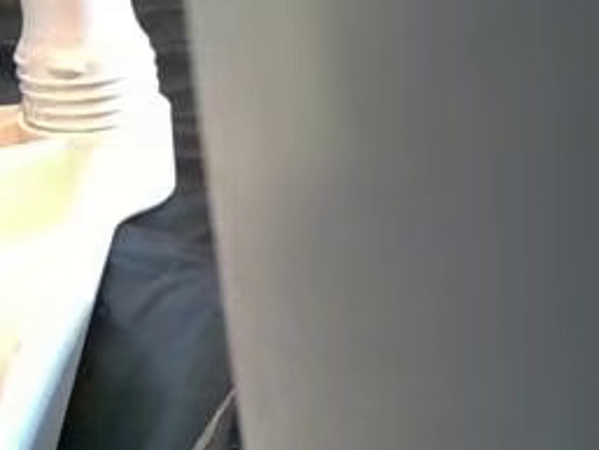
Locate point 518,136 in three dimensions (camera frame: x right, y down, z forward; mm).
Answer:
(12, -5, 49)

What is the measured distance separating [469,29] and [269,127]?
0.047 feet

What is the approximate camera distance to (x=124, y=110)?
15.06 inches

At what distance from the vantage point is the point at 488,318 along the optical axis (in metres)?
0.053

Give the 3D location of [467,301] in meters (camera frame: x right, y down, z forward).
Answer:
(0.010, 0.004, 0.053)

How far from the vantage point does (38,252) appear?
0.345 meters

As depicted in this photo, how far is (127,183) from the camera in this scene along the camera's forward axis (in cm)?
37.7

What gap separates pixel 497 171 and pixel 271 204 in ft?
0.050

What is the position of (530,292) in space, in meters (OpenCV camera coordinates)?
(0.013, 0.004, 0.051)

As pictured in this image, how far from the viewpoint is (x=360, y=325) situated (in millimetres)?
57

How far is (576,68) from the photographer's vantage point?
0.047 metres

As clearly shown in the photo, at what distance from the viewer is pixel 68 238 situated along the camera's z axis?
34.8cm

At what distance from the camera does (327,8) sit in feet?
0.169

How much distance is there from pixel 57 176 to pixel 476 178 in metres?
0.336

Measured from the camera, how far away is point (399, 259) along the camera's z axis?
0.054 meters

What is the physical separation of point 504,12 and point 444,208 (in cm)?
1.1

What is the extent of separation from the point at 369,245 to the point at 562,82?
0.015 metres

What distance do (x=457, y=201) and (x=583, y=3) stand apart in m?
0.012
